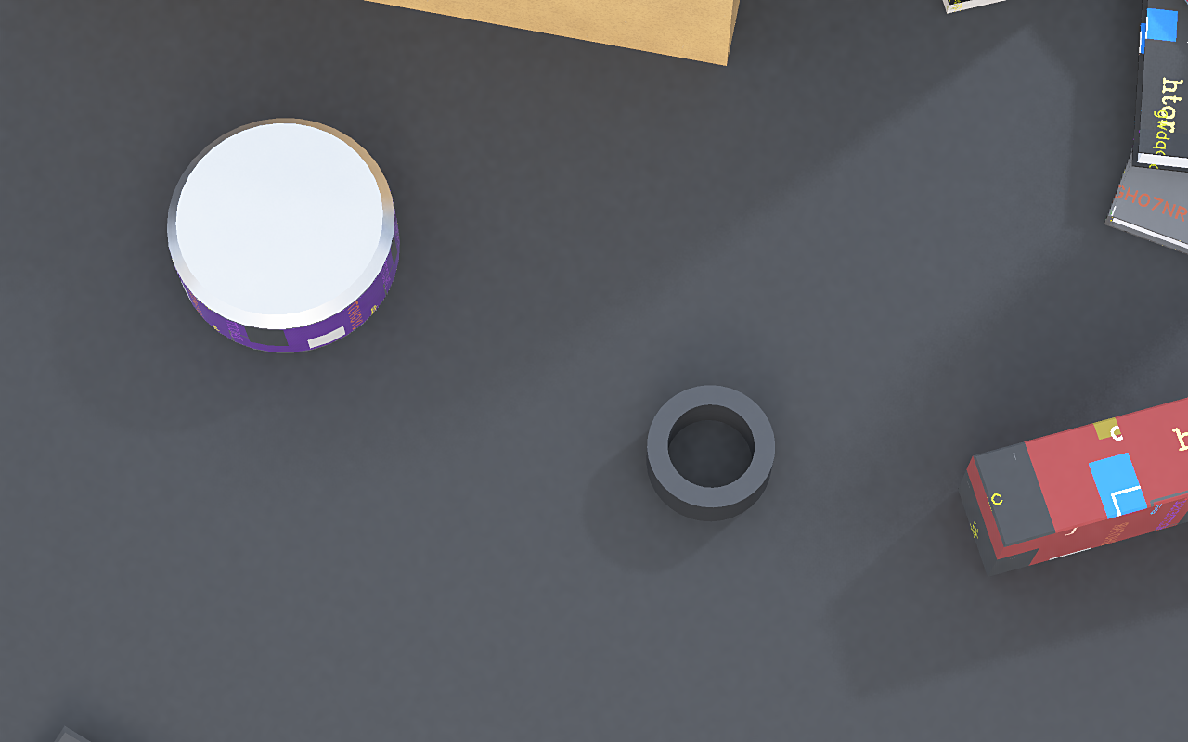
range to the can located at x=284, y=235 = 970 millimeters
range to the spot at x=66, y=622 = 958 millimeters
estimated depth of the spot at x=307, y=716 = 947 millimeters
